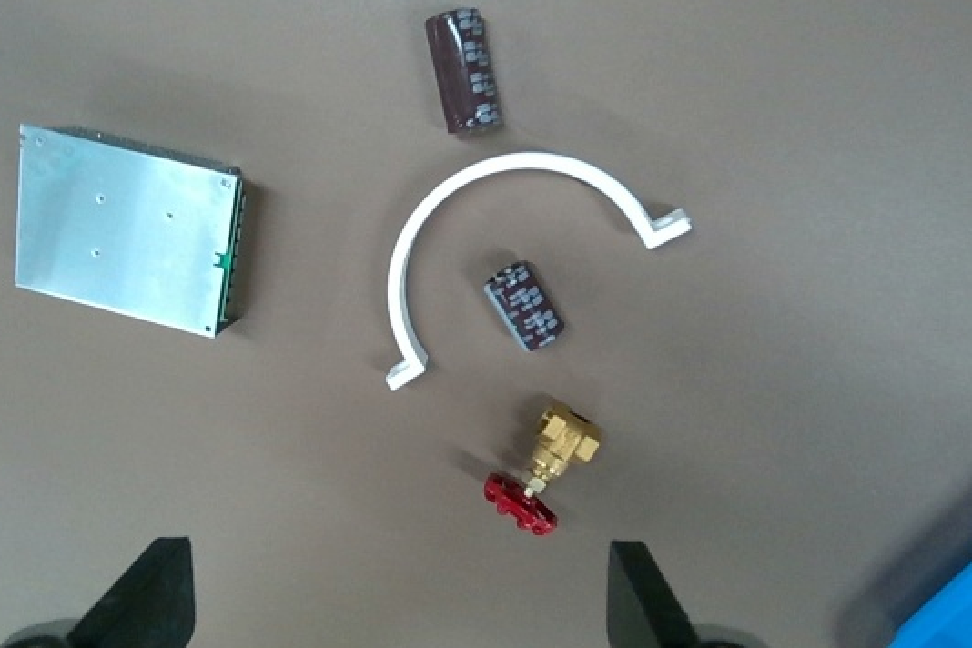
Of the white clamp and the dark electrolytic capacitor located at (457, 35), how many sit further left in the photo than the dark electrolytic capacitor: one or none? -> None
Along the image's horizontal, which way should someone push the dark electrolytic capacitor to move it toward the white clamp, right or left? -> Right
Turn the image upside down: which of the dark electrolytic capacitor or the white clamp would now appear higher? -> The white clamp
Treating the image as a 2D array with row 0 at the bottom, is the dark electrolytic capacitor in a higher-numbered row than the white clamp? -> Yes
